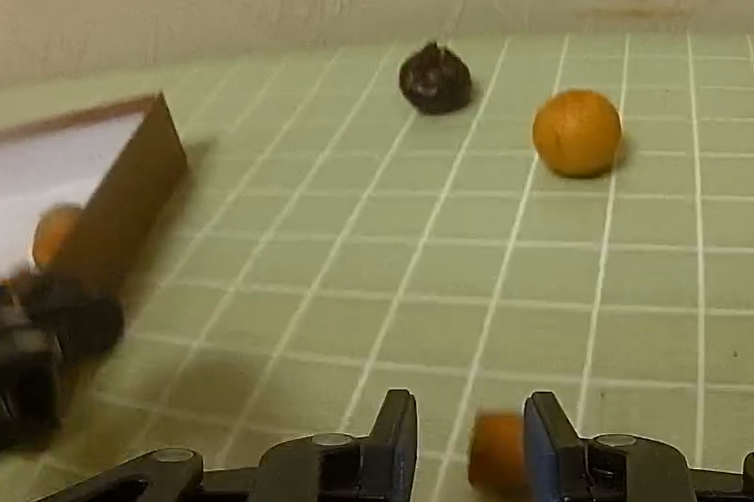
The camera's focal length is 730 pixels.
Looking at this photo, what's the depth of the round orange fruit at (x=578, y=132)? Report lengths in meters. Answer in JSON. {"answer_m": 0.305}
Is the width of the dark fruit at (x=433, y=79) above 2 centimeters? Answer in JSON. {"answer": true}
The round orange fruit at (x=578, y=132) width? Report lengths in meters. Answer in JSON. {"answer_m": 0.039}
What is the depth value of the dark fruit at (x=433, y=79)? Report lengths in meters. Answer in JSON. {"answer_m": 0.383}
